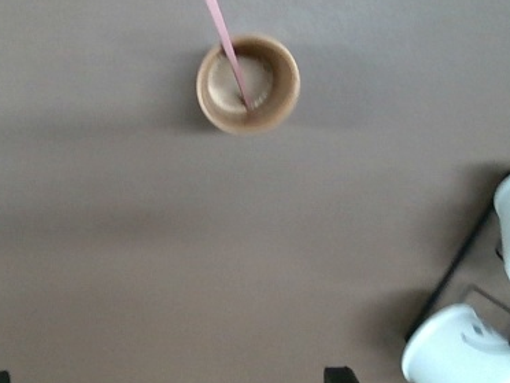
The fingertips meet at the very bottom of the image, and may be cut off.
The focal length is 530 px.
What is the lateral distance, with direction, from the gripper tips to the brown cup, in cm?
6.9 centimeters right or so.
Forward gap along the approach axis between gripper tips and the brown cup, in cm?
32.6 centimeters forward.
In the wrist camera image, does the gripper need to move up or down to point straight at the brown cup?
Up from the camera's view.
